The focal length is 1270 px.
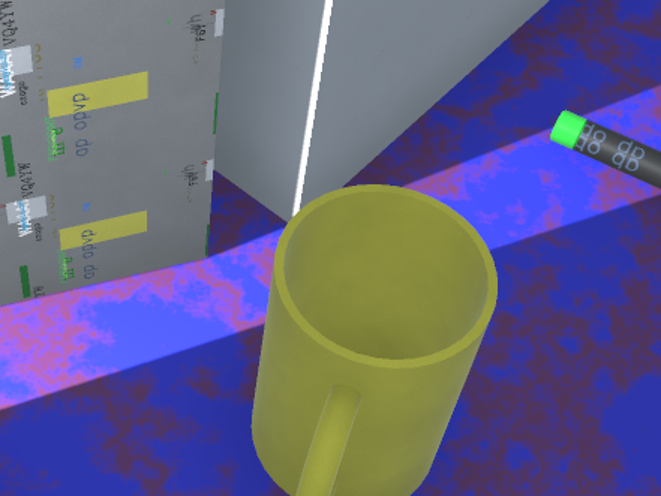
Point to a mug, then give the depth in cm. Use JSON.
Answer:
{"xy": [375, 304], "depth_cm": 47.2}

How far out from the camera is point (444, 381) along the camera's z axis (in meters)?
0.398

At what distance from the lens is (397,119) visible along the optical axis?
56.0 cm

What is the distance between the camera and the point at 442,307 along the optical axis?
1.470 ft

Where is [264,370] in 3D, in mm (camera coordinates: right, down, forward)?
(-22, 42, 432)

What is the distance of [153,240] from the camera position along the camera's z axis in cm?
49.8

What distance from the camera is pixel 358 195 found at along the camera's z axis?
0.420 metres

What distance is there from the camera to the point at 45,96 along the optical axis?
1.352ft

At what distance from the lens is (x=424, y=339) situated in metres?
0.469

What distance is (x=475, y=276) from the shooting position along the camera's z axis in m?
0.417

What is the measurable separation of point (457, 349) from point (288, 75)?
141 mm

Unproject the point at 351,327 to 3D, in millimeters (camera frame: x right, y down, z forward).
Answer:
(8, 30, 485)
